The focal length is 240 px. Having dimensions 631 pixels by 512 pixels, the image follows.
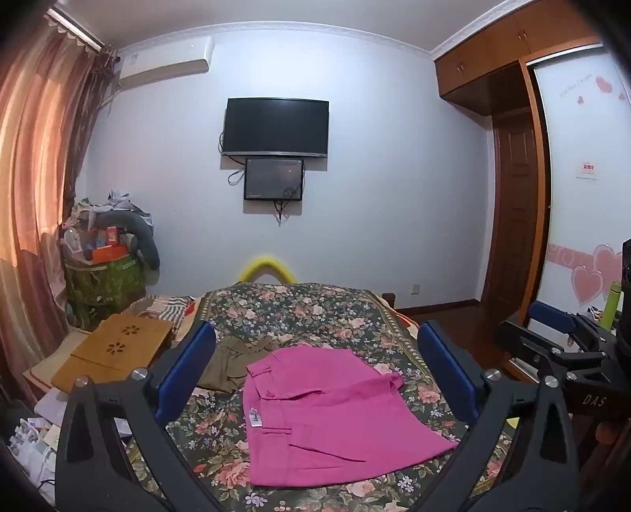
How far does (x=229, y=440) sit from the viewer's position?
0.29 m

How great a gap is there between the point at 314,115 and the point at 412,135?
2.780 feet

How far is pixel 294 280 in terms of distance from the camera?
1.81 meters

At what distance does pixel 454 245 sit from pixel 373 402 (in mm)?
2035

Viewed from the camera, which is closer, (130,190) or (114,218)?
(114,218)

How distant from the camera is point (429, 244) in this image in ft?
6.48

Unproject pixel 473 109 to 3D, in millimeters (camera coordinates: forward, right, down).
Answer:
(1741, 1580, -1463)

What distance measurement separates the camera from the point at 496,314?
6.188 ft

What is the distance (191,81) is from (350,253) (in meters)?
1.90

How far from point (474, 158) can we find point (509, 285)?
4.228ft

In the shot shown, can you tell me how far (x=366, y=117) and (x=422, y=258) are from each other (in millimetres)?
1271

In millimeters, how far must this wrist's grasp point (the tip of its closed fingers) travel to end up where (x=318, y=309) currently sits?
823

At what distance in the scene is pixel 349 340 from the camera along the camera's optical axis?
0.75 m

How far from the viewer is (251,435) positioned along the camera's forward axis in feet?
0.96

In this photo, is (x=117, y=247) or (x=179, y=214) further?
(x=179, y=214)

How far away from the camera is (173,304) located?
1.03 meters

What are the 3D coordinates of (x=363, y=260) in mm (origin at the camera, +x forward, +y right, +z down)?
(1886, 365, 55)

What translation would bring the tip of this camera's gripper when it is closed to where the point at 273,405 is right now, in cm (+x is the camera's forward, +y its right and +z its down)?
(26.3, -8.2, 25.5)

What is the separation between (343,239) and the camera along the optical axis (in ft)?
5.97

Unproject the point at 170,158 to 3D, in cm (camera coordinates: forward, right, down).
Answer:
(147.1, -109.6, -71.0)

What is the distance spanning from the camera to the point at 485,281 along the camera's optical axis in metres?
2.07

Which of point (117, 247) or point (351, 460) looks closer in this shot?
point (351, 460)

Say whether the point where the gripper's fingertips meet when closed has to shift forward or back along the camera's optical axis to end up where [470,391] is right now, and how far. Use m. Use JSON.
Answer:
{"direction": "back", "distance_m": 0.065}

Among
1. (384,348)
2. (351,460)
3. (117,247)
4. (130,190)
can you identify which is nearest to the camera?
(351,460)

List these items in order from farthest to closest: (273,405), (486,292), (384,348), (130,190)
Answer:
(486,292) > (130,190) > (384,348) > (273,405)

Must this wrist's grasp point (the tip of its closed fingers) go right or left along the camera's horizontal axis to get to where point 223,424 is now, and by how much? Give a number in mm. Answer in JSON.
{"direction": "left", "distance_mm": 168}

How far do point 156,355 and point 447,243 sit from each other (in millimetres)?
2268
